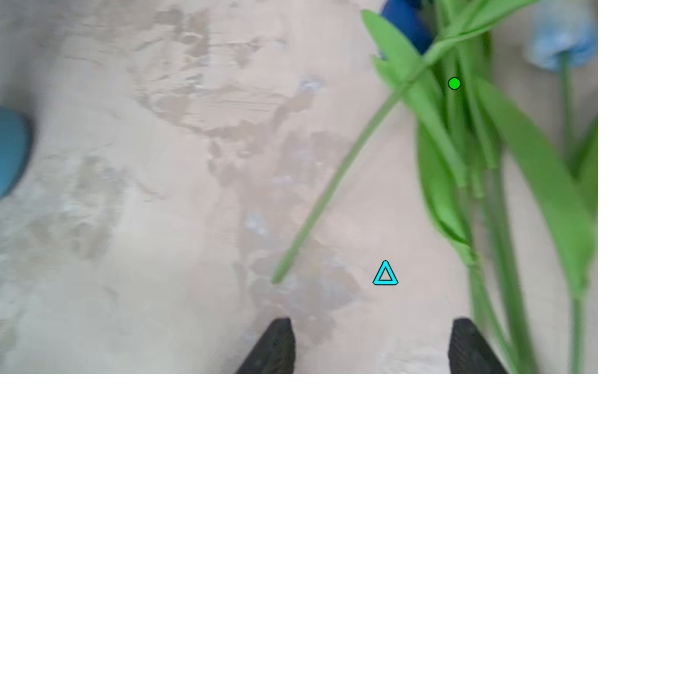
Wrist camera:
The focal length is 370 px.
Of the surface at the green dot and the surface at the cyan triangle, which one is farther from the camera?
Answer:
The surface at the cyan triangle.
